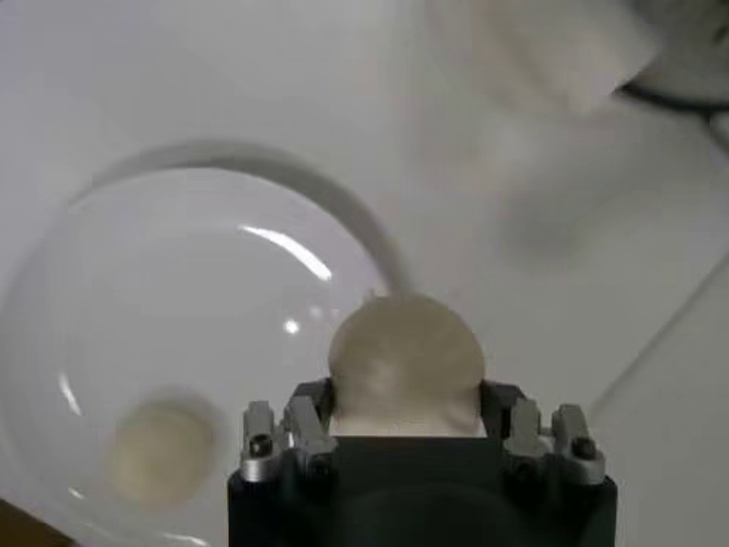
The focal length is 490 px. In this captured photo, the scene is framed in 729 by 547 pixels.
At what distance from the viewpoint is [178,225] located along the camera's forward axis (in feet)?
1.250

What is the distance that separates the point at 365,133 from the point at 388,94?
0.036m

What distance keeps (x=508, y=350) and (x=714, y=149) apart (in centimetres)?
28.4

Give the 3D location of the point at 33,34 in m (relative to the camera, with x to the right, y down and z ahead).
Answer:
(-0.234, -0.169, 0.357)

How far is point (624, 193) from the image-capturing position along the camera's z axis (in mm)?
462

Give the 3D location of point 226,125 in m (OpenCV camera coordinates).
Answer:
(-0.107, -0.115, 0.387)

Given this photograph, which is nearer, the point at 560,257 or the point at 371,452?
the point at 371,452

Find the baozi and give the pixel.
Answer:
(406, 360)

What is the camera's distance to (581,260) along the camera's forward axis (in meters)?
0.466

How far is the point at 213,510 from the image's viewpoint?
17.02 inches

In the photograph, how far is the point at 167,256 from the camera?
0.388m

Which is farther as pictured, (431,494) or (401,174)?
(401,174)

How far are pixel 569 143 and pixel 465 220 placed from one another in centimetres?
12.2

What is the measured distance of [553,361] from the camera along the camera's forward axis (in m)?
0.481

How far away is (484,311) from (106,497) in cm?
36.2

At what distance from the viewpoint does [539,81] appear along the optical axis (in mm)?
365

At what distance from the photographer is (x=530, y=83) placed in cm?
37.7
